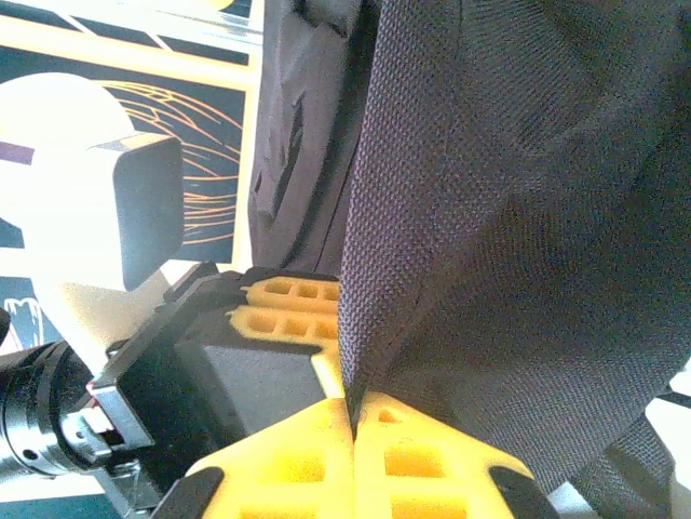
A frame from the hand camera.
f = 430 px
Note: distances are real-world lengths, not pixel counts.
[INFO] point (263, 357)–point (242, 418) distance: 3 centimeters.
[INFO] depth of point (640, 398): 12 centimeters.
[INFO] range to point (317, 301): 16 centimeters.
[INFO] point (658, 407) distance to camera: 13 centimeters.
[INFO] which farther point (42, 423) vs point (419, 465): Point (42, 423).
